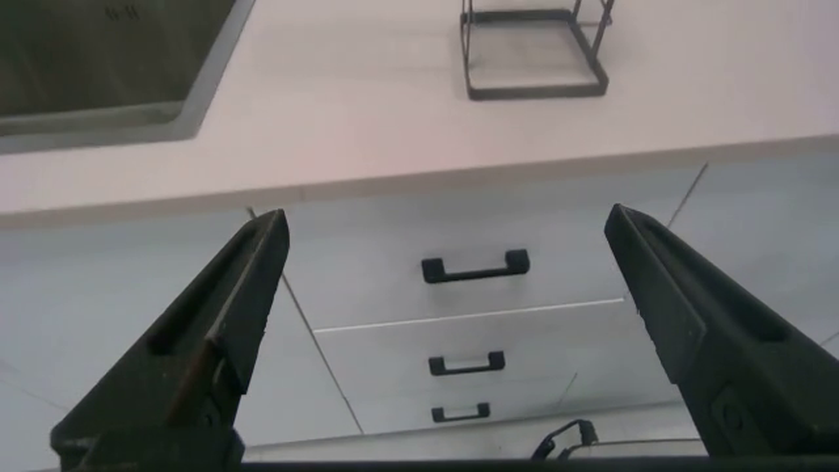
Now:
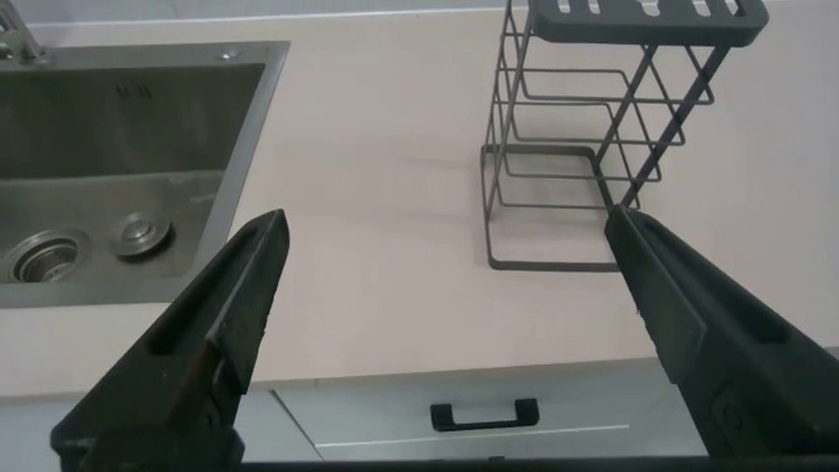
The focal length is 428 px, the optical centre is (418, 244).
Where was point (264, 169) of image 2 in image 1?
[251, 49]
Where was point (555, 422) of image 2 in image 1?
[552, 302]
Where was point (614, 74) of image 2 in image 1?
out of view
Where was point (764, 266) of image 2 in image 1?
[741, 85]
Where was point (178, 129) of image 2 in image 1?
[173, 63]
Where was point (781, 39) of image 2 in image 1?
out of view
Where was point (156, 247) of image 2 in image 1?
hidden
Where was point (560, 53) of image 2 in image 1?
out of view
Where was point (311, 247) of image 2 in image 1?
[296, 92]
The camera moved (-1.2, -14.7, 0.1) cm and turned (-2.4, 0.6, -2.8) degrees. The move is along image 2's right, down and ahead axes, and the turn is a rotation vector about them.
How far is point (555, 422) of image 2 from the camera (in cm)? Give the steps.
Match in image 1: (552, 302)
Lens distortion: small
Without the rotation = (552, 302) rotated by (2.4, -0.6, 2.8) degrees = (544, 290)
Shift in y = 290 − 422 = -132 px
Pixels from centre = 290 − 244 = 46 px
Depth = (focal length × move down − pixels from centre × move ahead) ÷ shift = (428 × (-14.7) − 46 × 0.1) ÷ (-132) = (-6291.6 − 4.6) ÷ (-132) = -6296.2 ÷ (-132) = 47.7 cm
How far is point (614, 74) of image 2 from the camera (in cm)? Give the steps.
Match in image 1: out of view, so can't triangulate
Depth ≈ 52.8 cm
